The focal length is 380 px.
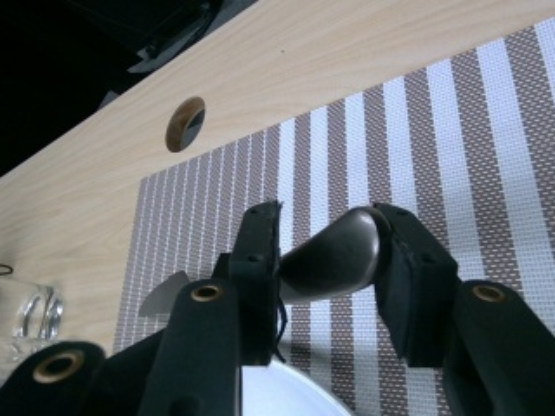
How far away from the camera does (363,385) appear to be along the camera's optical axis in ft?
0.510

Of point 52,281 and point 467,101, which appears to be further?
point 52,281

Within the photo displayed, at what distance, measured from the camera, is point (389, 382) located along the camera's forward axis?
150 mm

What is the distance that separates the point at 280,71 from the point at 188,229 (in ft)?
0.408

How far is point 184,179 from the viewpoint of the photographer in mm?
285

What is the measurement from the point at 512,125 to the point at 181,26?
183.0 centimetres

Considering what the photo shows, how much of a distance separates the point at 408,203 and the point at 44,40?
161.3 centimetres

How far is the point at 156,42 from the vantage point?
1773 mm

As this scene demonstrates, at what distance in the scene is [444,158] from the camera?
16.2cm

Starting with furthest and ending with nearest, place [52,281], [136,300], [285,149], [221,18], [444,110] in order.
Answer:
[221,18] → [52,281] → [136,300] → [285,149] → [444,110]

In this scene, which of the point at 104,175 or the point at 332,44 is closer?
the point at 332,44

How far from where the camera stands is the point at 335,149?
202 millimetres

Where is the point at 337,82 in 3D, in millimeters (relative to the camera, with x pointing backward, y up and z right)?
(-216, 73, 35)

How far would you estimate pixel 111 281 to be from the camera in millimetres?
309

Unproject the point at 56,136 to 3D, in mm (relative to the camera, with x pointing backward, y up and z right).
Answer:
(-1505, 283, -866)

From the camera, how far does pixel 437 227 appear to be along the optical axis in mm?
155

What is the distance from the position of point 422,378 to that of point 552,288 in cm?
5.7
